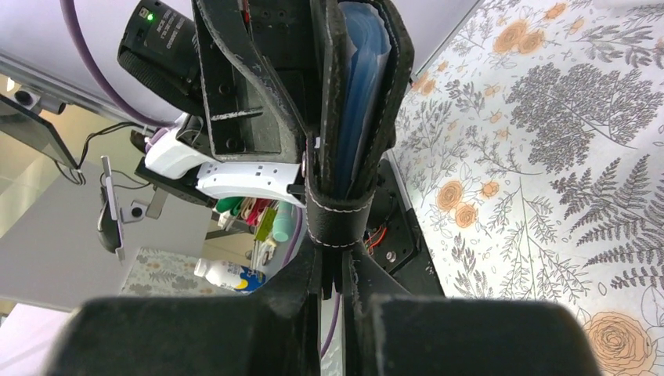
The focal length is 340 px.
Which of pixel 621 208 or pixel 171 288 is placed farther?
pixel 171 288

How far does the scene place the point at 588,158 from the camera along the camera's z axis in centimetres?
28.8

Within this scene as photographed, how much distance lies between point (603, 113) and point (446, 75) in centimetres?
25.9

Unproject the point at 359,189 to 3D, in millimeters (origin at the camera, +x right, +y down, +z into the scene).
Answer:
(7, -1, 99)

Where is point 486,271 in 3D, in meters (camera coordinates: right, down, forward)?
(0.148, 0.078, 0.330)

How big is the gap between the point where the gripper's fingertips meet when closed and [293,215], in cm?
65.8

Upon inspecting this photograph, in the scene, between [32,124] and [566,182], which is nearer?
[566,182]

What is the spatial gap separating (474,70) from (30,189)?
2.42m

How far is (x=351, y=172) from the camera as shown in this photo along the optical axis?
0.316ft

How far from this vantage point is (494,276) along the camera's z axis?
1.050 ft

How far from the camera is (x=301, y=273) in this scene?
0.09 m

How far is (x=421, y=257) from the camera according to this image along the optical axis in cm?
41.2

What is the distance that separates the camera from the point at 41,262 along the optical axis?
188.5 cm

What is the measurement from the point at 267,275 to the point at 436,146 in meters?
0.54

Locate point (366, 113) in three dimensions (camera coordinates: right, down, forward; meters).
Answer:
(0.008, -0.020, 0.088)

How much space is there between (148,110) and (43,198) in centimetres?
181.5

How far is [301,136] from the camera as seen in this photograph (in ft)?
0.44

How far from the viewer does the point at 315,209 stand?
10.2 cm

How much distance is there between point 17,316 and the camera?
1.89 meters

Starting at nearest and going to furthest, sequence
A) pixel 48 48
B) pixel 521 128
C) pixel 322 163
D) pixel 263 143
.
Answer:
pixel 322 163 → pixel 263 143 → pixel 521 128 → pixel 48 48

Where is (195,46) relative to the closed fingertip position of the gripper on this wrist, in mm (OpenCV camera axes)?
(-103, -126, 100)

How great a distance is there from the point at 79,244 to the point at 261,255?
1.67 m

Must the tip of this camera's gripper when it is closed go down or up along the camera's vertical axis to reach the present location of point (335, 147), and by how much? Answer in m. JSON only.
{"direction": "up", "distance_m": 0.030}

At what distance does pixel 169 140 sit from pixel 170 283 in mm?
2027

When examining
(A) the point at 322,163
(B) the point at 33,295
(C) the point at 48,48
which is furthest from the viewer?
(B) the point at 33,295

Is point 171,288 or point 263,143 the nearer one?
point 263,143

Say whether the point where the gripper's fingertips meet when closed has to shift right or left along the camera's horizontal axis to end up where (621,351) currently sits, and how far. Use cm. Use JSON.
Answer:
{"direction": "right", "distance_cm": 19.0}
